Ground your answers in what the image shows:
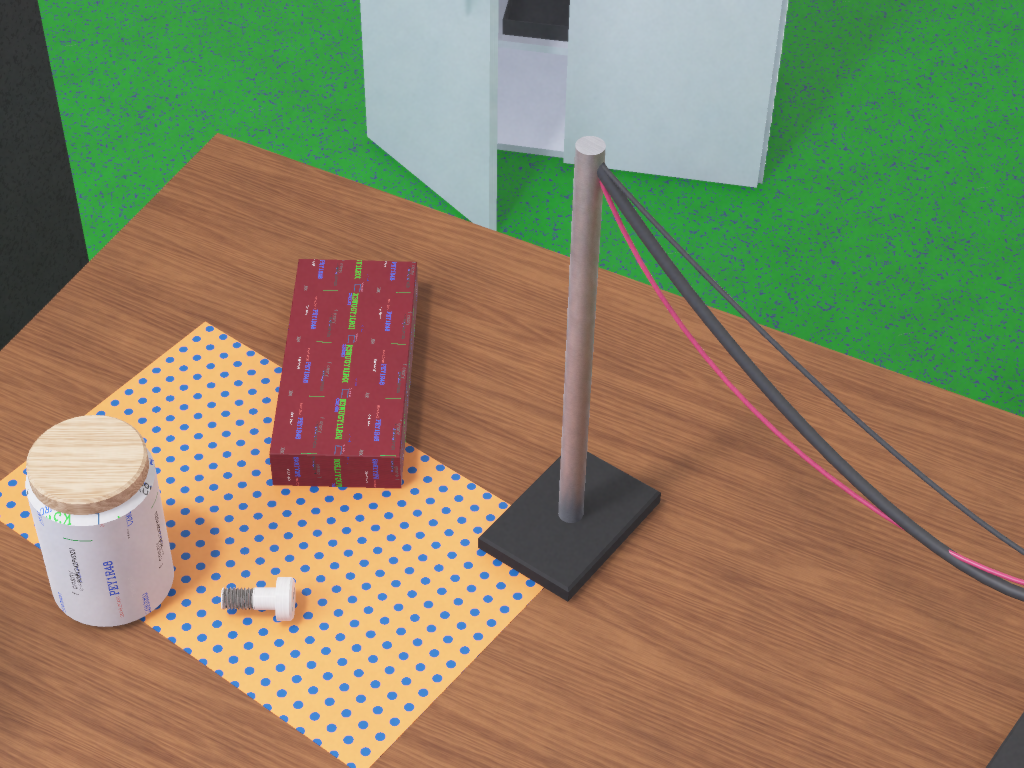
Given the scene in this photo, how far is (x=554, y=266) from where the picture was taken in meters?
1.60

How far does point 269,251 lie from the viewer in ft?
5.29

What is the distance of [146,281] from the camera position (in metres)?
1.58

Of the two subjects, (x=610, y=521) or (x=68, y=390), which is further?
(x=68, y=390)

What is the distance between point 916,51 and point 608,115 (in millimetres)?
594

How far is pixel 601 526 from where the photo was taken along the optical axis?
1.39 meters

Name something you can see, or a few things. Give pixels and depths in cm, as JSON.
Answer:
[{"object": "jar", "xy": [99, 520], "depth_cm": 125.4}, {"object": "bolt", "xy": [263, 598], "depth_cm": 133.1}]

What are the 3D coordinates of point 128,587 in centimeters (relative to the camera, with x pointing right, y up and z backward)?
(-26.1, -13.8, -130.9)

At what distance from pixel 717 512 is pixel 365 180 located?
1.49 m

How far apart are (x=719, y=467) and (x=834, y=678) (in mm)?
202

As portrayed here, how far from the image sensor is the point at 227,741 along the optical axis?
1276 millimetres

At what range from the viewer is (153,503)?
1286mm

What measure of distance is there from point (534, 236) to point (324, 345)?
4.179 feet

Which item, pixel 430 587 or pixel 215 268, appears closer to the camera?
pixel 430 587

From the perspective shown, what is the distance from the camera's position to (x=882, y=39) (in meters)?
3.07

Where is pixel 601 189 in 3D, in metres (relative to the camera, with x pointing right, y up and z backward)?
(0.054, 0.118, -1.169)

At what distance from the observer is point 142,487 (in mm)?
1271
